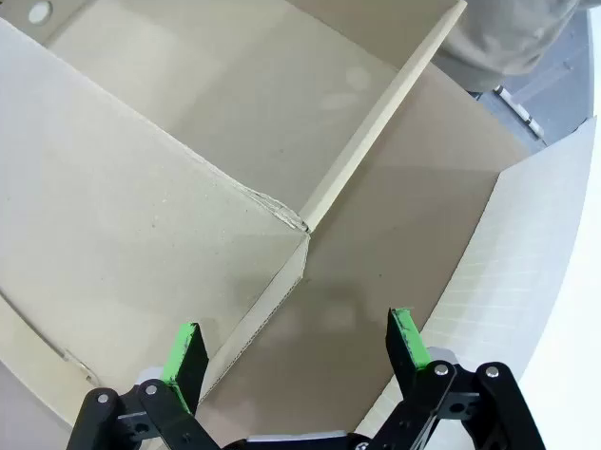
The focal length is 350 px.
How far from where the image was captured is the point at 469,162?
0.885ft

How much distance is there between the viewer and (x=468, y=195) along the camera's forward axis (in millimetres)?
264

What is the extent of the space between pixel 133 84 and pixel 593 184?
12.14 inches

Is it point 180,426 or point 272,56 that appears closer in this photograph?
point 180,426

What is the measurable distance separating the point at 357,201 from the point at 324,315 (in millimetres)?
89

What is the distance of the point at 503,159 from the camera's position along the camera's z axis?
271mm

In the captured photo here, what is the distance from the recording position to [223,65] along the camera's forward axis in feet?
0.797

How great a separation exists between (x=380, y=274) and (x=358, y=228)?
39mm

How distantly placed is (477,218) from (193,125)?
0.765 ft

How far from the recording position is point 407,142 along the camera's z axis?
0.892 ft

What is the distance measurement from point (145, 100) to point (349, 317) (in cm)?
22.4

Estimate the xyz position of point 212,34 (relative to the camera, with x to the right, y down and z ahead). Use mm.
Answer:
(-70, -153, 244)

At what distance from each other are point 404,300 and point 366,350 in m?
0.047

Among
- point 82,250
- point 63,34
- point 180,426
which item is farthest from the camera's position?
point 63,34

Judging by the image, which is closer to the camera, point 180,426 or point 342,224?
point 180,426

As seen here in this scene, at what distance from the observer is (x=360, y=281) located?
25.0 centimetres

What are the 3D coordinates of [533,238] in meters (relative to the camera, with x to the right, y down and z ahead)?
(0.124, 0.006, 0.157)

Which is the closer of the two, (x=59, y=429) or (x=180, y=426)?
(x=180, y=426)

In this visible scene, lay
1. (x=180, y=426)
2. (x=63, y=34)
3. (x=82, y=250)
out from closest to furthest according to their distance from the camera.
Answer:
(x=180, y=426), (x=82, y=250), (x=63, y=34)

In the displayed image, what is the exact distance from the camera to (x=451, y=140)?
0.273 m

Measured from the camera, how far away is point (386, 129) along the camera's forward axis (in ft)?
0.897

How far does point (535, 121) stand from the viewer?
95.3cm

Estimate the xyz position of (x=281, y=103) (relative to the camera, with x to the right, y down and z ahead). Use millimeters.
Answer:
(-14, -89, 244)
